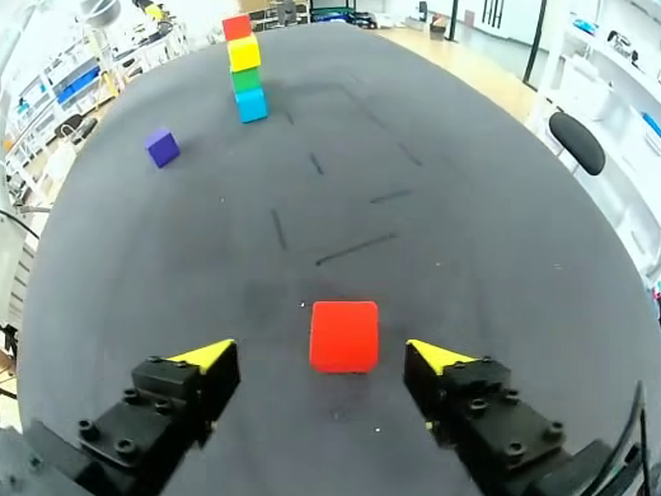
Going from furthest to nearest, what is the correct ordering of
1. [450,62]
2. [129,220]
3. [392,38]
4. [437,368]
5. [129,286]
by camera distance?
[392,38]
[450,62]
[129,220]
[129,286]
[437,368]

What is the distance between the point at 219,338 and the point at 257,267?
0.052 m

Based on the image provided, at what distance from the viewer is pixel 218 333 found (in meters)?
0.144

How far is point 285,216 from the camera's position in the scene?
0.190m

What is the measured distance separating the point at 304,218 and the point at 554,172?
0.279 metres

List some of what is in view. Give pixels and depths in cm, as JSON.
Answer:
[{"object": "loose red cube", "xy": [343, 336], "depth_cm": 11.3}]

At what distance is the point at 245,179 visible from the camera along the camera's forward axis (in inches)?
8.43

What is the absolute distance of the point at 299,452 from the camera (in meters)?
0.107

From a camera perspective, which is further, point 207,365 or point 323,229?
point 323,229

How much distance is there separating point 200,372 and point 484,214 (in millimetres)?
208

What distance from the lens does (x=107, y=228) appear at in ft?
0.650

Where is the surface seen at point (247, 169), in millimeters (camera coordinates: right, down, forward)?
(-73, -69, 221)

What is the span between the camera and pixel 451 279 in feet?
0.515

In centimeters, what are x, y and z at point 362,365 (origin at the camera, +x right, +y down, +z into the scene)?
(1.4, 5.2, 11.0)

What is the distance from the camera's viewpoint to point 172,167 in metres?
0.236

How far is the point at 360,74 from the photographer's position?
13.13 inches

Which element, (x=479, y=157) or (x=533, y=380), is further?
(x=479, y=157)

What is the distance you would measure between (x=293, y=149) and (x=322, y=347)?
0.183 meters
